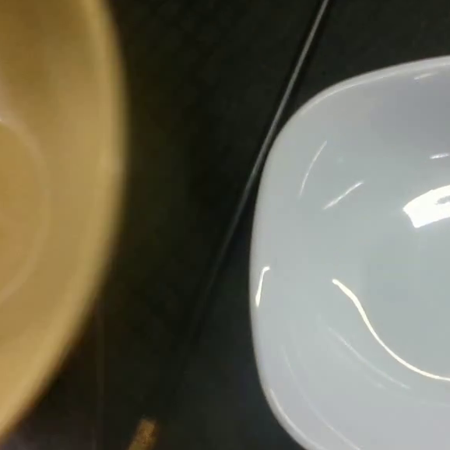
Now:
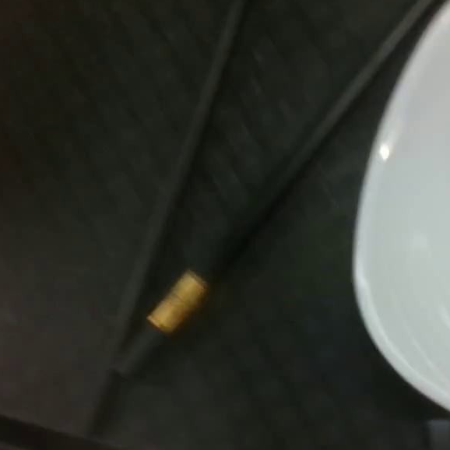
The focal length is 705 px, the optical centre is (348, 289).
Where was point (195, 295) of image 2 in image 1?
[151, 435]
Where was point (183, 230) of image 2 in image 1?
[135, 382]
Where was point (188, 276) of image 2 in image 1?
[143, 420]
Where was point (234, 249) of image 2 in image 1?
[180, 386]
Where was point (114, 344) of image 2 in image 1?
out of view
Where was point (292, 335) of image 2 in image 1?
[244, 446]
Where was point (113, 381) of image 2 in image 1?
out of view
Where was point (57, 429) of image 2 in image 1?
out of view
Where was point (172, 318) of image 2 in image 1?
out of view
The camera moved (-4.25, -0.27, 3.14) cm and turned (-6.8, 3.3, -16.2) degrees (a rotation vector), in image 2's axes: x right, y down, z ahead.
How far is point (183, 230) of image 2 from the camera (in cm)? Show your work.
Match in image 1: (135, 382)
Lens distortion: small
Without the rotation = (135, 382) rotated by (6.8, -3.3, 16.2) degrees = (85, 230)
Shift in x = 85 - 183 = -98 px
Pixels from centre = 85 - 348 = -263 px
Depth = (focal length · move right - pixels from centre · move ahead) / shift = (705 · (-4.25) - (-263) · 3.14) / (-98) = (-2996.25 - (-825.82)) / (-98) = -2170.43 / (-98) = 22.1 cm
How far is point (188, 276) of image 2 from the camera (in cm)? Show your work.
Match in image 1: (143, 420)
Lens distortion: small
Without the rotation = (143, 420) rotated by (6.8, -3.3, 16.2) degrees = (84, 269)
Shift in x = 84 - 188 = -104 px
Pixels from centre = 84 - 348 = -264 px
Depth = (focal length · move right - pixels from centre · move ahead) / shift = (705 · (-4.25) - (-264) · 3.14) / (-104) = (-2996.25 - (-828.96)) / (-104) = -2167.29 / (-104) = 20.8 cm
